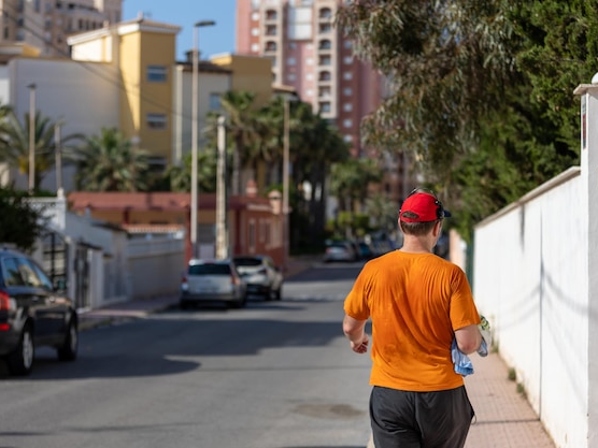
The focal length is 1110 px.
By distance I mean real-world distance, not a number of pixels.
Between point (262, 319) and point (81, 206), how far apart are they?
102 ft

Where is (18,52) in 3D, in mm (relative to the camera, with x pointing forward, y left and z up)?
(70142, 17742, 10897)

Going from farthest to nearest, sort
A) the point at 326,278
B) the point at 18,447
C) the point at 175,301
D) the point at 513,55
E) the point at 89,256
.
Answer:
the point at 326,278, the point at 175,301, the point at 89,256, the point at 513,55, the point at 18,447

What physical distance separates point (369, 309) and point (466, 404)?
0.65 meters

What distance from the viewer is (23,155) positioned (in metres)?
64.0

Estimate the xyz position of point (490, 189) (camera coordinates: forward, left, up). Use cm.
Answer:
(2031, -352, 63)

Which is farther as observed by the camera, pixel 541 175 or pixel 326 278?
pixel 326 278

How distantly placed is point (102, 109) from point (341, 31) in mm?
59506

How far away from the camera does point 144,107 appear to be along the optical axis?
7389 centimetres

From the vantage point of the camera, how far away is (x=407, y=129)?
50.4 ft

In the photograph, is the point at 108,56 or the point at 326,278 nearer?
the point at 326,278

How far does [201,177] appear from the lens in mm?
69381

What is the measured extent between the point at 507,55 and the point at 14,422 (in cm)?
750

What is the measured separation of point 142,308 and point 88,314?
3132 mm

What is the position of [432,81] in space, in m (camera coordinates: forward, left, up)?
(14.87, -1.80, 1.92)

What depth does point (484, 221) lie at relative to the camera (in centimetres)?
2100

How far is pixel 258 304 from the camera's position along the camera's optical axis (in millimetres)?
35751

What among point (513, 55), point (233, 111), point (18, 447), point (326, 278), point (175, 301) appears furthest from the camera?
point (233, 111)

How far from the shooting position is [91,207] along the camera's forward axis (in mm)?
57073

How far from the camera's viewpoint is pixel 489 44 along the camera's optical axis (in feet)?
45.3

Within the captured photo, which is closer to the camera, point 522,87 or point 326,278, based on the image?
point 522,87

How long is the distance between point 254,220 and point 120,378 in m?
52.7

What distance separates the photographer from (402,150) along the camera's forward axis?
16.2 meters
